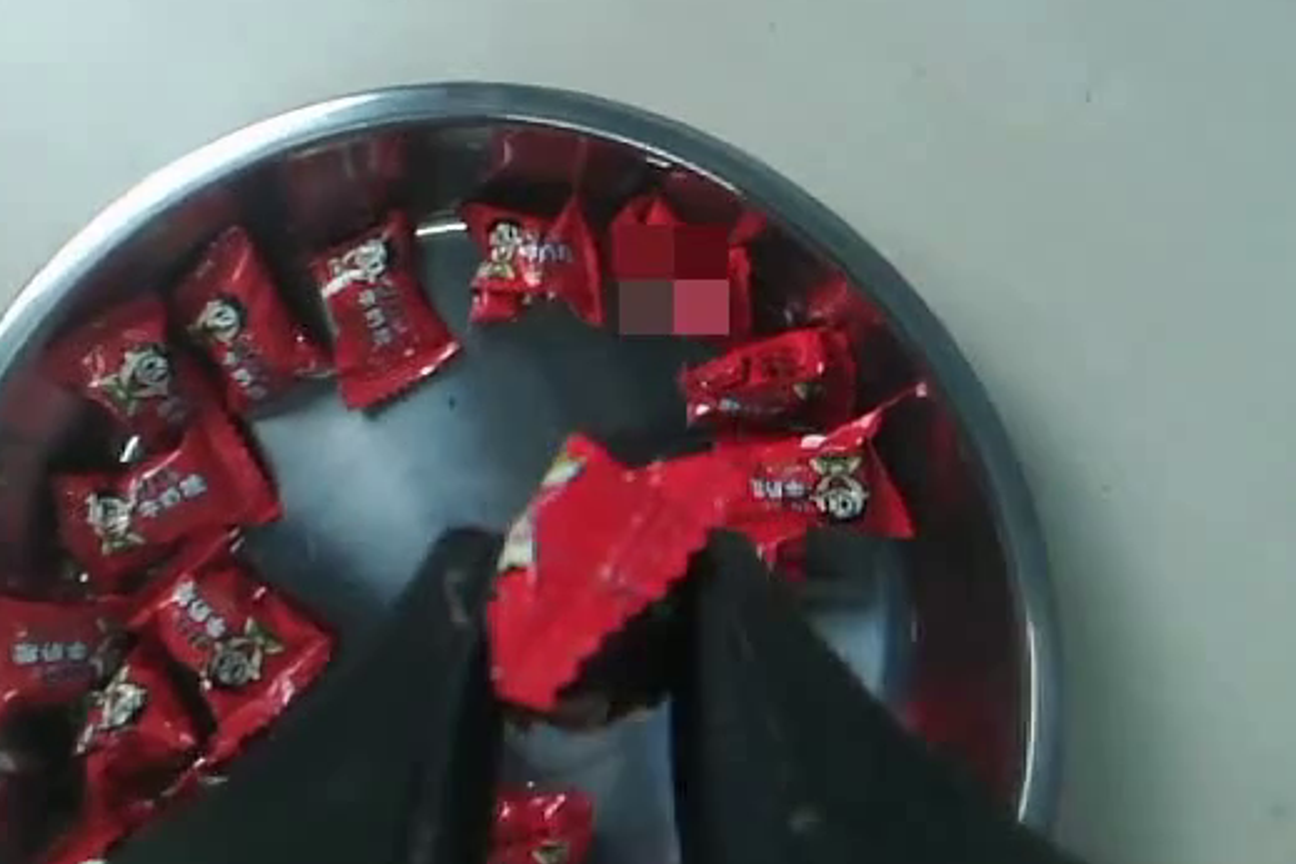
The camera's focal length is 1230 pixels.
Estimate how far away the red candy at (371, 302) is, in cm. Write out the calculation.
Actual size ≈ 3.5 cm
Endpoints: (347, 243), (407, 386)
Size in pixels = √((407 − 347)² + (386 − 243)²) = 155 px
Distance from the camera = focal length × actual size / size in pixels = 1230 × 3.5 / 155 = 27.8 cm
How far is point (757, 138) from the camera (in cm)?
28.9
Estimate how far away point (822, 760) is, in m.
0.076
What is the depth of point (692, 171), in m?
0.251
